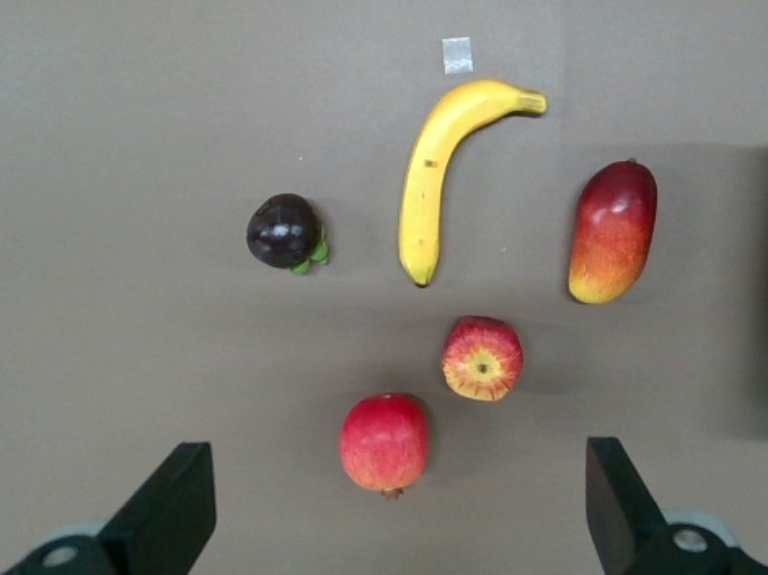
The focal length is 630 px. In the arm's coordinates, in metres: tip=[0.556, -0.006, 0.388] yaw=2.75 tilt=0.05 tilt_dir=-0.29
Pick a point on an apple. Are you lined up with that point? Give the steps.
Apple: at (483, 347)
Where the gripper would land: (453, 244)
Gap right in the image ≈ 0.025 m
Gap up in the image ≈ -0.075 m
Image right, in the arm's axes = (cos(yaw), sin(yaw)) = (cos(2.75), sin(2.75)) = (-0.924, 0.382)
Image up, in the arm's axes = (-sin(yaw), cos(yaw)) = (-0.382, -0.924)
Move = gap right × image right + gap up × image up = 0.025 × (-0.924, 0.382) + (-0.075) × (-0.382, -0.924) = (0.006, 0.079) m
Goal = tip + move = (0.556, -0.006) + (0.006, 0.079) = (0.562, 0.073) m
Length of the move = √(0.006² + 0.079²) = 0.079 m
Lined up (within 0.02 m)? 0.079 ≥ 0.02, so no
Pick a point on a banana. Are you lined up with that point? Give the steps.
Banana: at (483, 101)
Where the gripper would land: (453, 244)
Gap right in the image ≈ 0.028 m
Gap up in the image ≈ 0.121 m
Image right, in the arm's axes = (cos(yaw), sin(yaw)) = (cos(2.75), sin(2.75)) = (-0.924, 0.382)
Image up, in the arm's axes = (-sin(yaw), cos(yaw)) = (-0.382, -0.924)
Move = gap right × image right + gap up × image up = 0.028 × (-0.924, 0.382) + 0.121 × (-0.382, -0.924) = (-0.072, -0.101) m
Goal = tip + move = (0.556, -0.006) + (-0.072, -0.101) = (0.484, -0.107) m
Length of the move = √((-0.072)² + (-0.101)²) = 0.124 m
Lined up (within 0.02 m)? 0.124 ≥ 0.02, so no
